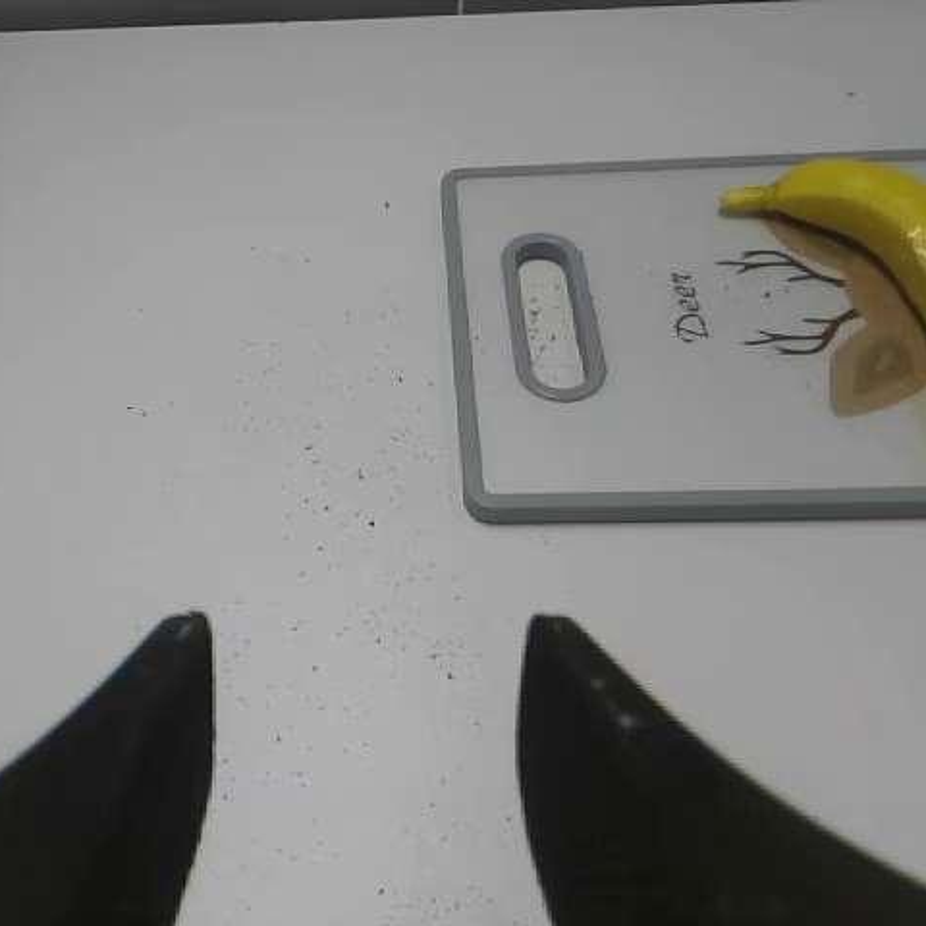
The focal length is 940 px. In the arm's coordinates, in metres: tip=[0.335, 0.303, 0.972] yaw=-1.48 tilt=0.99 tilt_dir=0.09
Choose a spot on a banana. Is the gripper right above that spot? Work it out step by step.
Banana: pixel (872, 203)
Where the gripper would land: below the image
Gap right in the image ≈ 0.244 m
Gap up in the image ≈ 0.315 m
Image right, in the arm's axes = (cos(yaw), sin(yaw)) = (cos(-1.48), sin(-1.48)) = (0.091, -0.996)
Image up, in the arm's axes = (-sin(yaw), cos(yaw)) = (0.996, 0.091)
Move = gap right × image right + gap up × image up = 0.244 × (0.091, -0.996) + 0.315 × (0.996, 0.091) = (0.336, -0.214) m
New position = tip + move = (0.335, 0.303) + (0.336, -0.214) = (0.671, 0.089) m
Length of the move = √(0.336² + (-0.214)²) = 0.398 m
Lined up (within 0.02 m)? 0.398 ≥ 0.02, so no
